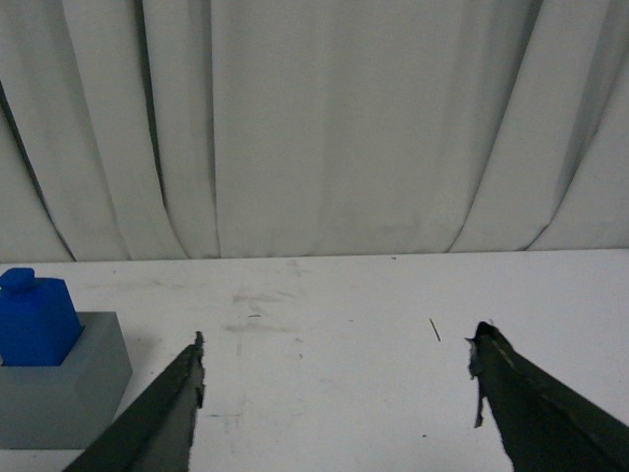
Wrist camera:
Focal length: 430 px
Measured only along the gripper's pointing direction, how far away from the fingertips is the blue block at (x=29, y=317)? Reply in plain English.
The blue block at (x=29, y=317): 168mm.
which way to nudge the arm for the blue block at (x=29, y=317), left or right
Reply in plain English.
My answer: left.
